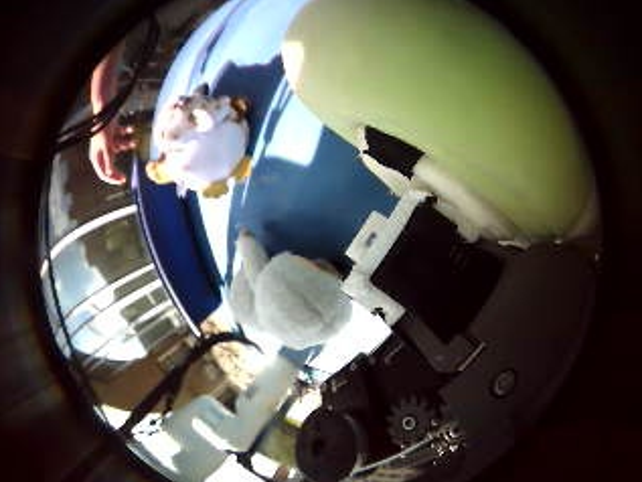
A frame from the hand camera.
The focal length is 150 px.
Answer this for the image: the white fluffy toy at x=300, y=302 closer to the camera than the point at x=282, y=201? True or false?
true
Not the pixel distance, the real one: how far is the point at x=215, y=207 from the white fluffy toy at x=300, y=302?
212 mm
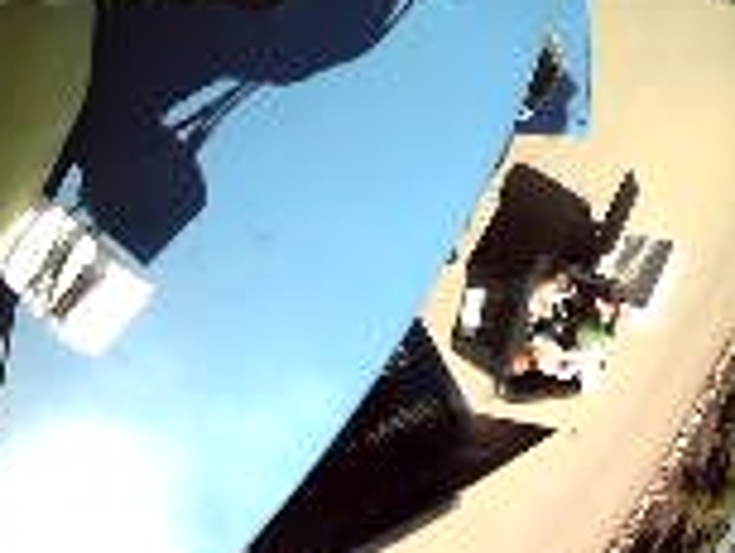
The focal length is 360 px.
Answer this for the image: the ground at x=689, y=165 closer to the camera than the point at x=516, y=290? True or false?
false
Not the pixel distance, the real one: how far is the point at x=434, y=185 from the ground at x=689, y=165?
2862 mm
